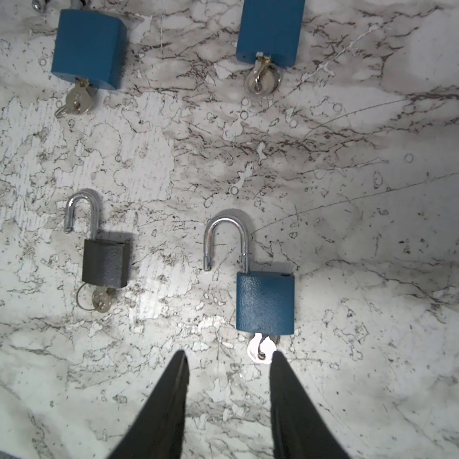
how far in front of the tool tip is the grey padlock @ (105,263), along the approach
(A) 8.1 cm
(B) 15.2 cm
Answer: (A)
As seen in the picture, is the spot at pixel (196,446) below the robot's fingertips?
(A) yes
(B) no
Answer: (A)
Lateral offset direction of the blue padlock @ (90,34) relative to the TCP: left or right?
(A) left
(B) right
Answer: (A)
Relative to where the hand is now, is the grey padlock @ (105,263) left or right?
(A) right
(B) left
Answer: (B)
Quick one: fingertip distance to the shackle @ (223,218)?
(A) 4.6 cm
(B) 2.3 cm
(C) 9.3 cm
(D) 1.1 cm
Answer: (C)
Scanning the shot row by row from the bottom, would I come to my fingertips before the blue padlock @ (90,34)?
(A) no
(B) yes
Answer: (B)
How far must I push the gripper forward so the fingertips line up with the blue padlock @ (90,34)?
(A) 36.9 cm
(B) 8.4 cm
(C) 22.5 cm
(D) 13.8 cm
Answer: (D)
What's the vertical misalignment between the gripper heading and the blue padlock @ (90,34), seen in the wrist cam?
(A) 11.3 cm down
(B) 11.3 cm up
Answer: (B)
